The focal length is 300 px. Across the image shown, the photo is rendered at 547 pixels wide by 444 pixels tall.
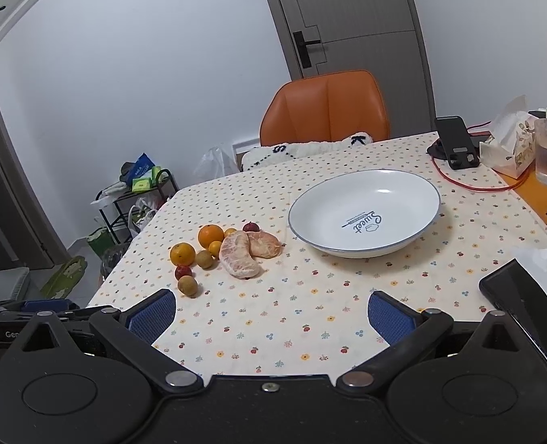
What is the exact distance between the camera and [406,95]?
1.686 meters

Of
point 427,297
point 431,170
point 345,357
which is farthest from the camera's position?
point 431,170

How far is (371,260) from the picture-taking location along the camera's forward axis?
1.129 ft

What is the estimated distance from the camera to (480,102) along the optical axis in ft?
3.577

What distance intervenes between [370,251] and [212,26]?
1.848 meters

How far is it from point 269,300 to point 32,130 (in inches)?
113.01

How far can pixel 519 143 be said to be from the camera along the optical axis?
1.190ft

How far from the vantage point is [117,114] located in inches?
74.91

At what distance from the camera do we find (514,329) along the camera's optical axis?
0.064 metres

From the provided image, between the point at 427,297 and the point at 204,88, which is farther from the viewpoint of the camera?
the point at 204,88

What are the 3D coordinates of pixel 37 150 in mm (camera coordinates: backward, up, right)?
(-2074, 652, -2163)

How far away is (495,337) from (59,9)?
2.776 m

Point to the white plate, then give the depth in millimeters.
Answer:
(415, 192), 396 millimeters

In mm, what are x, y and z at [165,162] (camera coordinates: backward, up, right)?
(-2083, 438, -796)

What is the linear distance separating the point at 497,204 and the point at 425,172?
16.5 centimetres

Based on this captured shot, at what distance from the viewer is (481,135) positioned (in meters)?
0.571

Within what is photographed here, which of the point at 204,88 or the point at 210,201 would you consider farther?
the point at 204,88

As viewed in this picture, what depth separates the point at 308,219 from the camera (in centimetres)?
42.8
